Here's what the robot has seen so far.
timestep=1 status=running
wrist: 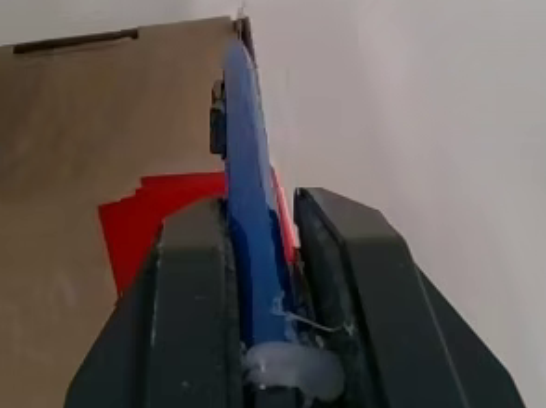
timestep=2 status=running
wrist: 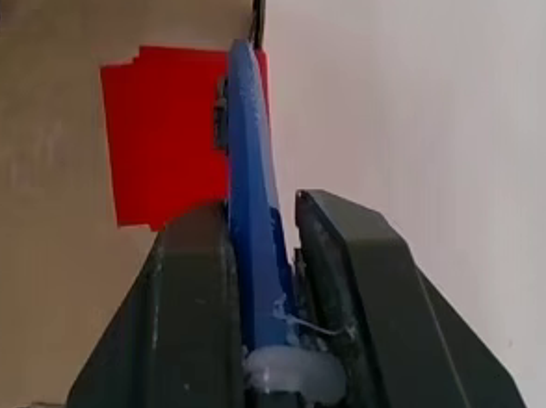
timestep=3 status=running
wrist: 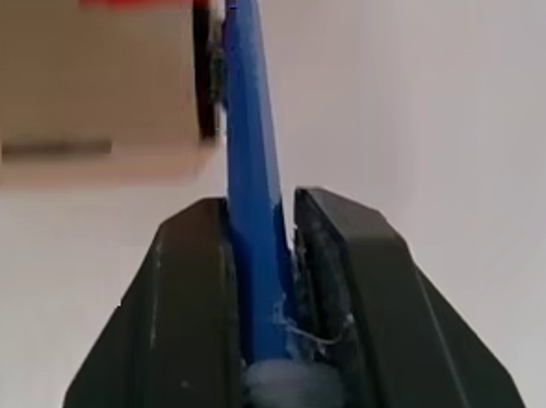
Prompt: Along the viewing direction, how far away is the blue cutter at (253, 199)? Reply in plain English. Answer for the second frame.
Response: The z-distance from the camera to the blue cutter at (253, 199) is 9.0 cm.

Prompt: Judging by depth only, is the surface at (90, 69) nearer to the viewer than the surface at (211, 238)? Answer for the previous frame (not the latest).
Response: No

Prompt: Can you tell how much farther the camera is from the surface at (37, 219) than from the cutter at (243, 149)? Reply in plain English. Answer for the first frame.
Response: With the cutter at (243, 149) set to zero depth, the surface at (37, 219) sits at 6.8 cm.

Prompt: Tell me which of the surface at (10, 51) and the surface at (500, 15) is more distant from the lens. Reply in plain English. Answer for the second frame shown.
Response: Comparing the surface at (500, 15) and the surface at (10, 51), the more distant object is the surface at (500, 15).

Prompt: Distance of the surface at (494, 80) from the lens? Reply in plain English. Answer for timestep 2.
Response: The distance between the lens and the surface at (494, 80) is 25.5 cm.

